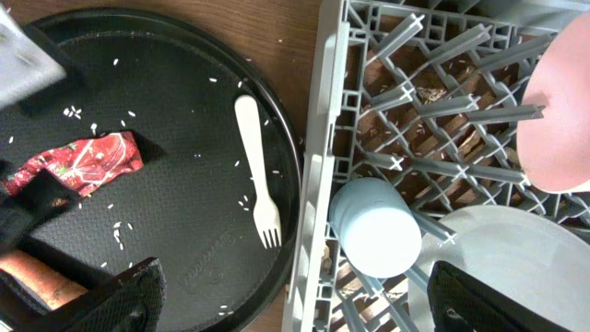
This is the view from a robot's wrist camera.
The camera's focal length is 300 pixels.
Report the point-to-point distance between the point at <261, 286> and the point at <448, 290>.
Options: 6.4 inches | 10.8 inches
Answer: 10.8 inches
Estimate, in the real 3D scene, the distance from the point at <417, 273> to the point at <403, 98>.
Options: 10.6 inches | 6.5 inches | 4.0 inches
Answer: 6.5 inches
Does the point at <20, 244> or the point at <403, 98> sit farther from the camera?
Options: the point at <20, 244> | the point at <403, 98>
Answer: the point at <20, 244>
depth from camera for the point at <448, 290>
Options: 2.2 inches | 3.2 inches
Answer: 3.2 inches
